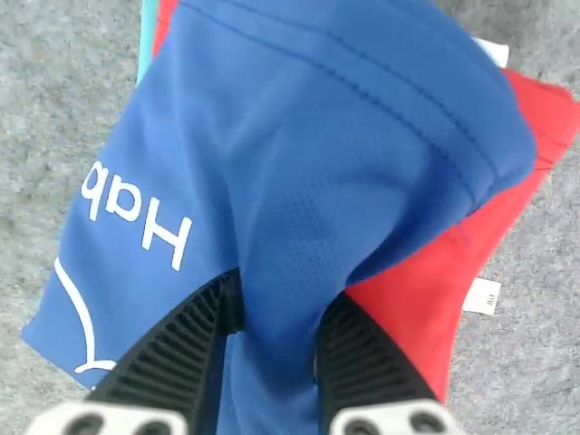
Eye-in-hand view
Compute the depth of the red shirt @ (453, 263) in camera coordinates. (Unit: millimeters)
149 millimeters
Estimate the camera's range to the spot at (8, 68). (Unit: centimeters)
18.9 centimeters
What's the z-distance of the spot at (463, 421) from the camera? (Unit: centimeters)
24.1 centimeters
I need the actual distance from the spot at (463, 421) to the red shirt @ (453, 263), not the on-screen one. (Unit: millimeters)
145 millimeters
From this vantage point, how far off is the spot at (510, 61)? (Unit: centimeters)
19.2 centimeters
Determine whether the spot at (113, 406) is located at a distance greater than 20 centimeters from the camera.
No
